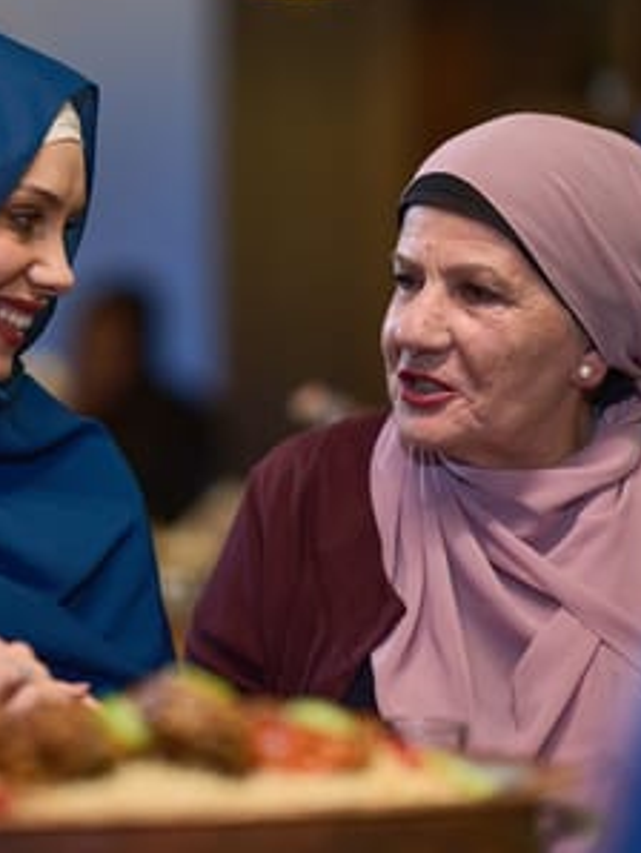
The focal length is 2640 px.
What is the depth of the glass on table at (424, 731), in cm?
213.7
